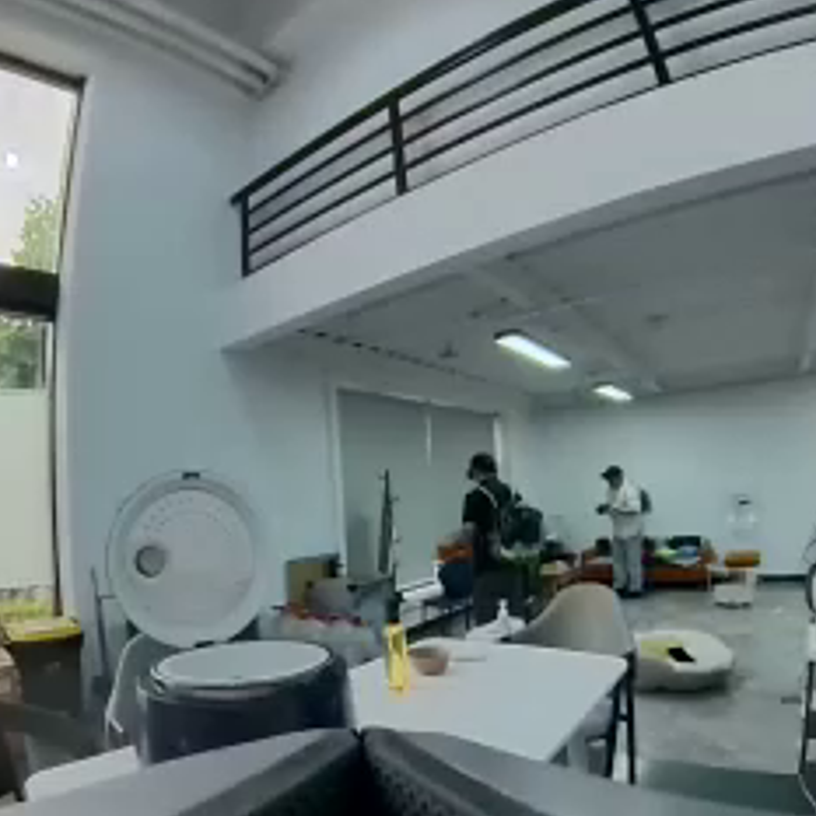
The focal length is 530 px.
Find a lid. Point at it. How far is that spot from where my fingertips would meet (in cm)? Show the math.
Where the fingertips would meet: at (397, 722), depth ≈ 11.0 cm
Lid: at (187, 537), depth ≈ 99.1 cm
Ahead = object depth - fingertip depth = 99.1 - 11.0 = 88.1 cm
Right of the fingertips ≈ -34.2 cm
Down from the fingertips ≈ 6.1 cm
Total distance = √(ahead² + right² + down²) = √(88.1² + (-34.2)² + 6.1²) = 94.7 cm
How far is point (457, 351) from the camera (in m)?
6.821
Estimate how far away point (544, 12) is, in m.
2.915
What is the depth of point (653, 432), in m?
8.812
